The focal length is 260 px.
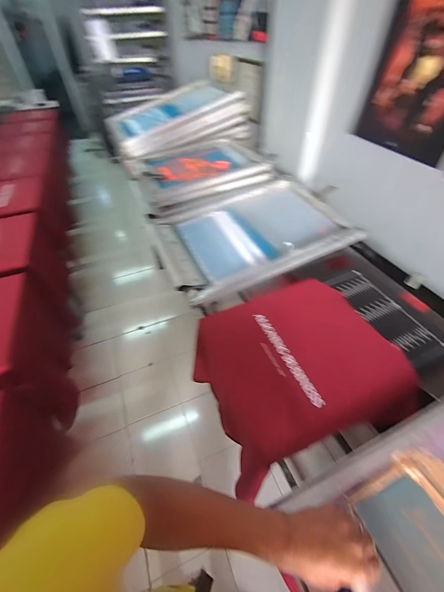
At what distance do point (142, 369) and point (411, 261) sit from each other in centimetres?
149.5

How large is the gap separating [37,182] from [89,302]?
0.791 meters

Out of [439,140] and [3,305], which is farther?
[3,305]

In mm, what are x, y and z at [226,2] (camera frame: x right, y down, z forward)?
(26, -1594, 1415)

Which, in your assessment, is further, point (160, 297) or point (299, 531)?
point (160, 297)

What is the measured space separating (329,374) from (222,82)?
1.729m

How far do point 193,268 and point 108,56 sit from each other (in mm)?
2299

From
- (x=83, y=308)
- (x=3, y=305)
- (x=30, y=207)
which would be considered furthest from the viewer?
(x=83, y=308)

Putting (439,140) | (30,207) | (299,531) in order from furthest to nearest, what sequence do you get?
(30,207)
(439,140)
(299,531)

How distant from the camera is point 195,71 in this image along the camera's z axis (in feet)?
6.110

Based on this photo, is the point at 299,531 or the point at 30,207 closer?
the point at 299,531

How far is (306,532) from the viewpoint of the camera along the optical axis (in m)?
0.330

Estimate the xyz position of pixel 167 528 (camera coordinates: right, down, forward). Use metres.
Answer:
(-0.074, 0.312, 0.350)

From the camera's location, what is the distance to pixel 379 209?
1.083m

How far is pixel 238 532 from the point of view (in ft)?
1.128

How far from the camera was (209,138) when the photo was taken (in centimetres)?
135.8

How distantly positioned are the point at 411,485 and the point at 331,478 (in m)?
0.139

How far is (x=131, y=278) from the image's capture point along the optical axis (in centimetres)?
196.5

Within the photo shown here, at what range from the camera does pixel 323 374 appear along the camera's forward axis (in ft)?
2.044

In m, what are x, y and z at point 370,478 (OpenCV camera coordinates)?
(0.271, 0.332, 0.474)

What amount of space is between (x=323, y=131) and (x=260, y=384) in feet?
3.318

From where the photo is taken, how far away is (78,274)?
1890mm

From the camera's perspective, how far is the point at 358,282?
83.2cm
